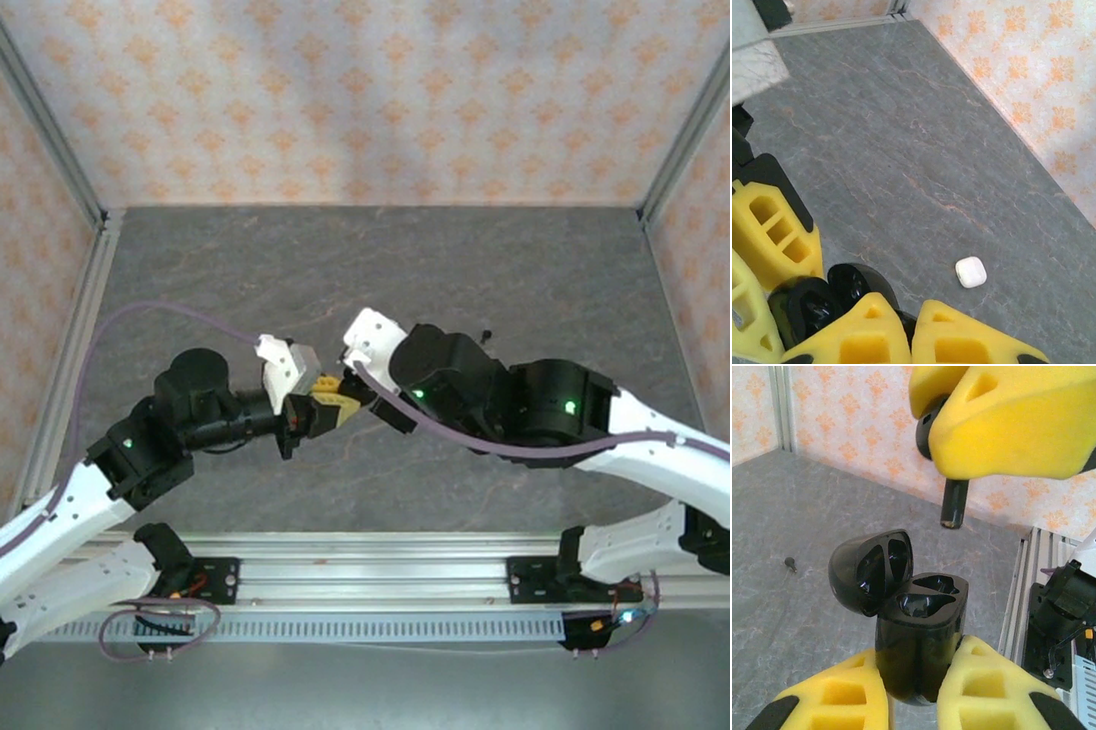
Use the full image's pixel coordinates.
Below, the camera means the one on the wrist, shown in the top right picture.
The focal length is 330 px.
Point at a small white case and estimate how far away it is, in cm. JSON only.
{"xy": [970, 271], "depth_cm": 50.5}
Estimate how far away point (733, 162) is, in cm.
12.1
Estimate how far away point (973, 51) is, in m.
0.76
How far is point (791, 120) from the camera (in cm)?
54.3
